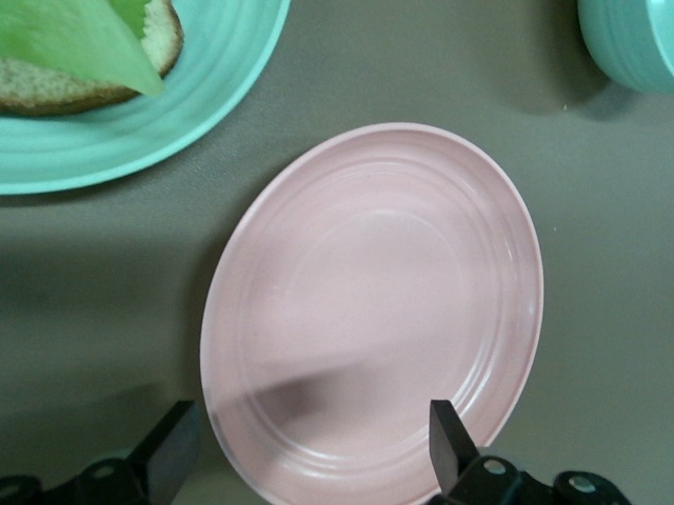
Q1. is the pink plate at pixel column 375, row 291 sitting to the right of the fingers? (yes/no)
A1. Yes

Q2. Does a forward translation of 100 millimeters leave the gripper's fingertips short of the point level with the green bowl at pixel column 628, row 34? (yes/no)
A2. No

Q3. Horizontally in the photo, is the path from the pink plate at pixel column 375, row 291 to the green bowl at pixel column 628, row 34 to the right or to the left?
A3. Right

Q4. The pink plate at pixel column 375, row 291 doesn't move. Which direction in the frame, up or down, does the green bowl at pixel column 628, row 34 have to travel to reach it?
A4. Down

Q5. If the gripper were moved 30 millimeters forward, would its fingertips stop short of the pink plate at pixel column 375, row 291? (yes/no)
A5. Yes

